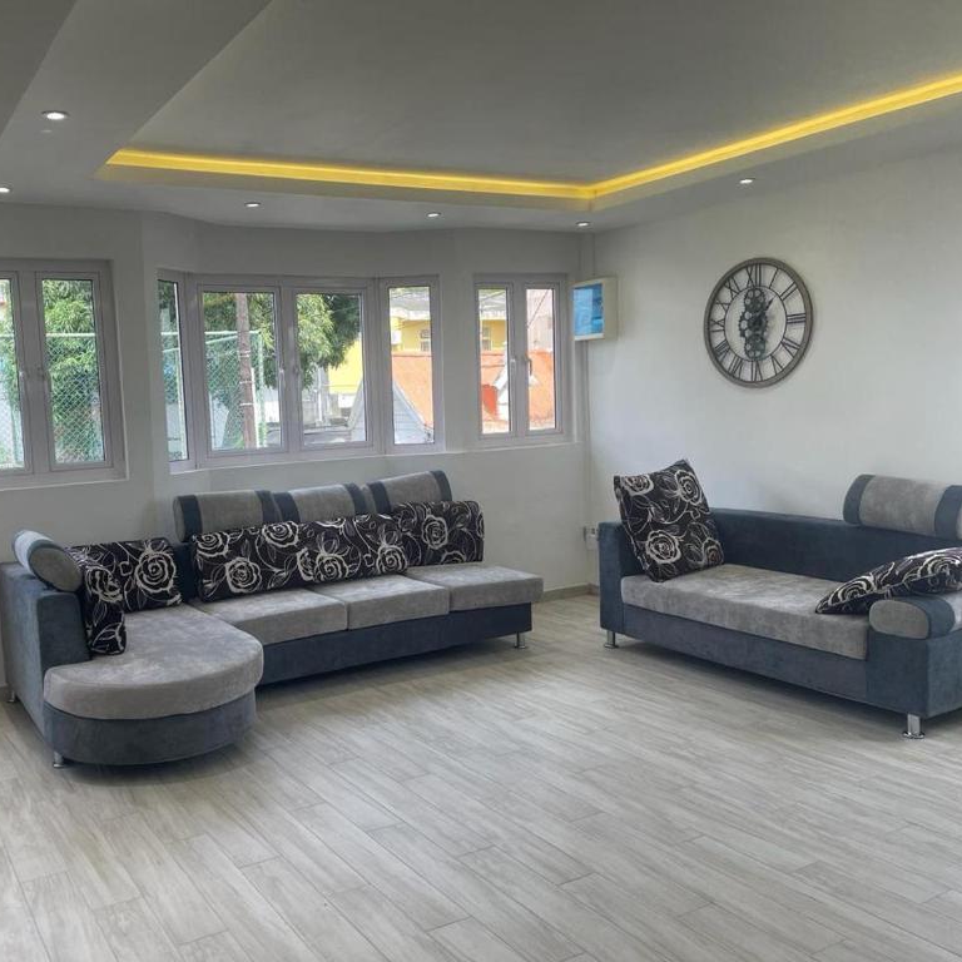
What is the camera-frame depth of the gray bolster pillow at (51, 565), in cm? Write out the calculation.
Edge pixels: (12, 541), (81, 583)
Real size parallel to the image plane ~ 34.0 cm
Size in the image = sqrt((81 - 12)**2 + (583 - 541)**2) = 81 px
Focal length ~ 930 px
Distance = focal length * real size / size in the image = 930 * 34.0 / 81 = 390.4 cm
